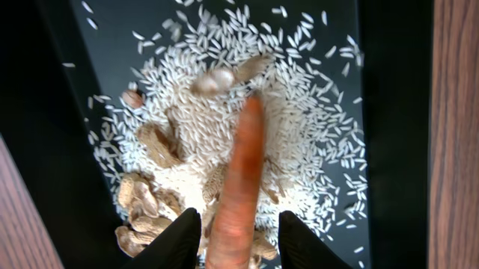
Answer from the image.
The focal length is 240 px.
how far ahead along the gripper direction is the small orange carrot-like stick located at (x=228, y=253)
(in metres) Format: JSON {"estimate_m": 0.015}
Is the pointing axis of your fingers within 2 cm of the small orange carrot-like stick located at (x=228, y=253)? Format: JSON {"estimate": false}
